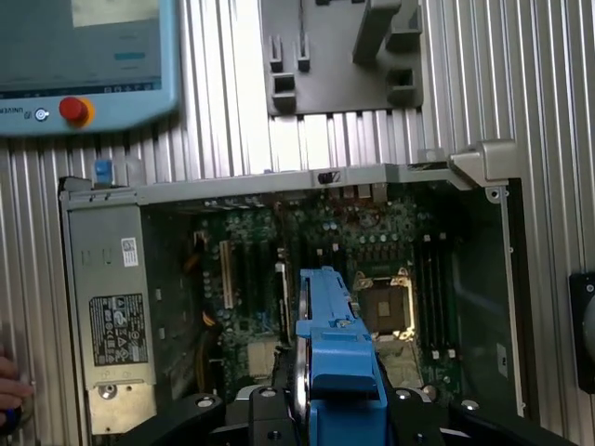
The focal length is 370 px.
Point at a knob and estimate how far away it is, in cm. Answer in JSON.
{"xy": [72, 109], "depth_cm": 43.9}
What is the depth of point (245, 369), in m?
0.479
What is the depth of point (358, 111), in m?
0.488
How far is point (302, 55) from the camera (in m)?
0.468
